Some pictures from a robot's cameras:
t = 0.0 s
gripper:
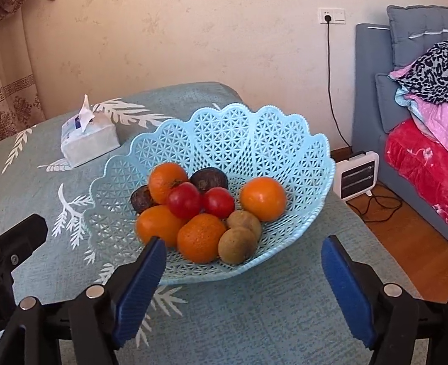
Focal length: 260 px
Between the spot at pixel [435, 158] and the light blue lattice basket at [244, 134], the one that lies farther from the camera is the spot at pixel [435, 158].
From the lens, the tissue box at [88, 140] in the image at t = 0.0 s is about 0.35 m away.
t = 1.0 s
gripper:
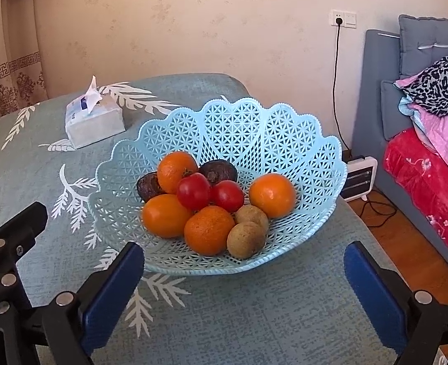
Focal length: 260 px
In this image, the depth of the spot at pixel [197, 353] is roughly 0.14 m.
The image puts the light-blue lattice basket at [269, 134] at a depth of 0.27 m.
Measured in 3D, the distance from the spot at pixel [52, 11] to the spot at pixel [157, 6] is 0.53 m.
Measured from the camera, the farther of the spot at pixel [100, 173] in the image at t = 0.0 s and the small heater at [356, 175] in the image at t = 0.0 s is the small heater at [356, 175] in the image at t = 0.0 s.
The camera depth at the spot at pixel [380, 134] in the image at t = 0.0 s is 1.21 m.
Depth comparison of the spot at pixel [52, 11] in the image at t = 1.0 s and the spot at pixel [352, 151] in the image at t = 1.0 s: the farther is the spot at pixel [352, 151] in the image at t = 1.0 s.
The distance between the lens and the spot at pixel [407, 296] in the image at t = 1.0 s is 0.06 m.
